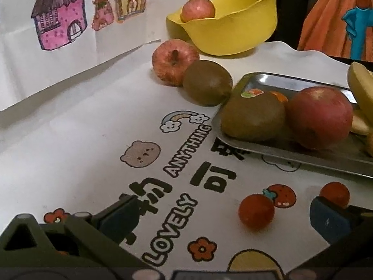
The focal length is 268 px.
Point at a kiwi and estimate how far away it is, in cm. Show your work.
Location: (208, 82)
Endpoints: (183, 77), (231, 89)
Span in the image = √((231 - 183)² + (89 - 77)²) = 49 px
Physical span ≈ 5.9 cm
Depth = focal length · physical span / span in the image = 268 · 5.9 / 49 = 32.3 cm
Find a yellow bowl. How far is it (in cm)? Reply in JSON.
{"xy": [233, 28], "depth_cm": 40.8}
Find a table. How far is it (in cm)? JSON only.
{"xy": [53, 143], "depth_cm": 22.6}
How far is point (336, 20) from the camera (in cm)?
84.0
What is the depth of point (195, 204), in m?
0.193
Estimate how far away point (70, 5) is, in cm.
24.3
